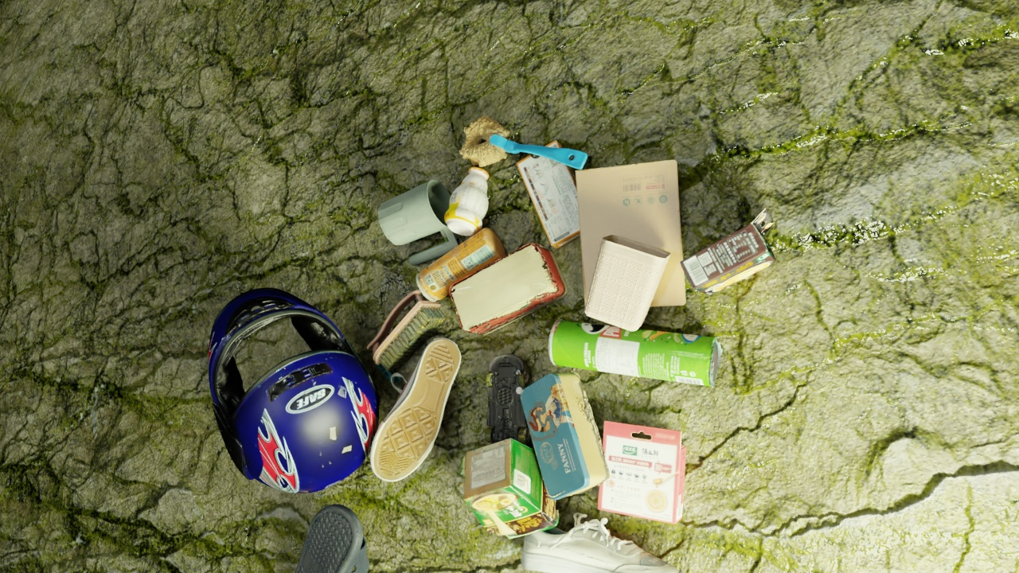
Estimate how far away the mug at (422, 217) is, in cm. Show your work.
Edges: (379, 226), (449, 193)
Actual size ~ 12.9 cm
Size in pixels = sqrt((449 - 379)**2 + (226 - 193)**2) = 77 px
Focal length ~ 730 px
Depth = focal length * actual size / size in pixels = 730 * 12.9 / 77 = 122.3 cm
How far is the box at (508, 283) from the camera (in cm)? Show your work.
Edges: (457, 316), (556, 264)
Actual size ~ 17.2 cm
Size in pixels = sqrt((556 - 457)**2 + (316 - 264)**2) = 112 px
Depth = focal length * actual size / size in pixels = 730 * 17.2 / 112 = 112.1 cm
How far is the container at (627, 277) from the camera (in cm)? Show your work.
Edges: (637, 242), (612, 324)
Actual size ~ 12.0 cm
Size in pixels = sqrt((637 - 612)**2 + (324 - 242)**2) = 86 px
Depth = focal length * actual size / size in pixels = 730 * 12.0 / 86 = 101.9 cm
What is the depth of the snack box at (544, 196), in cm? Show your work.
Edges: (528, 156), (565, 244)
Actual size ~ 14.9 cm
Size in pixels = sqrt((565 - 528)**2 + (244 - 156)**2) = 95 px
Depth = focal length * actual size / size in pixels = 730 * 14.9 / 95 = 114.5 cm
